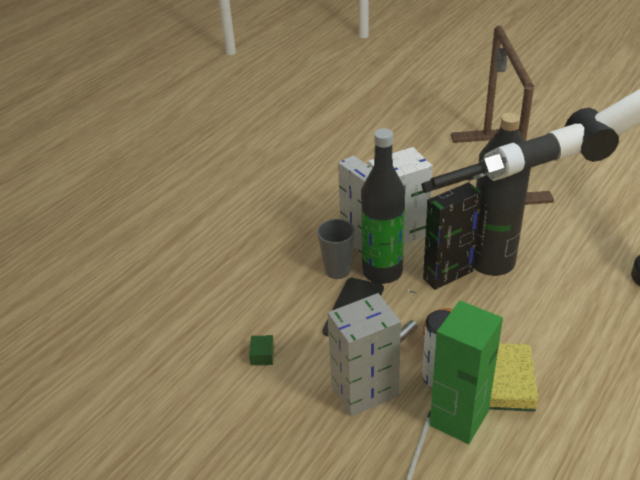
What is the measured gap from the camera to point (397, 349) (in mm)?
1149

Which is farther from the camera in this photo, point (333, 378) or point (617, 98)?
point (617, 98)

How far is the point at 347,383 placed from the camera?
3.795ft

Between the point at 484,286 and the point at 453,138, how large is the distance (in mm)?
473

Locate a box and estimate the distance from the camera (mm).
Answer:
(451, 235), 1337 mm

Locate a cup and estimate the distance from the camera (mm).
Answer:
[336, 251], 1382 mm

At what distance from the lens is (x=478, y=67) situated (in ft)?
6.653

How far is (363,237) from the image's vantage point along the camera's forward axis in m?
1.381

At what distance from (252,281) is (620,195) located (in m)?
0.776

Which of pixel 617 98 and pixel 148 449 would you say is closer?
pixel 148 449

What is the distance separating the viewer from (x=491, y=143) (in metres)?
1.286

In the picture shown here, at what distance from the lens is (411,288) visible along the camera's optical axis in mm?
1410

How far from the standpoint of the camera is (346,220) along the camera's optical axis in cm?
148.3

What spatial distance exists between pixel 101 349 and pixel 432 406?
1.890 feet

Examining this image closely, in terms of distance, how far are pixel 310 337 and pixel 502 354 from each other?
322mm

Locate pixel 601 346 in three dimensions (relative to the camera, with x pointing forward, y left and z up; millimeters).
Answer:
(1284, -467, -177)

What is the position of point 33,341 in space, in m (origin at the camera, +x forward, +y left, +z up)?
(1.353, 0.501, -0.177)

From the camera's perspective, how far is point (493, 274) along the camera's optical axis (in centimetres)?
142.3
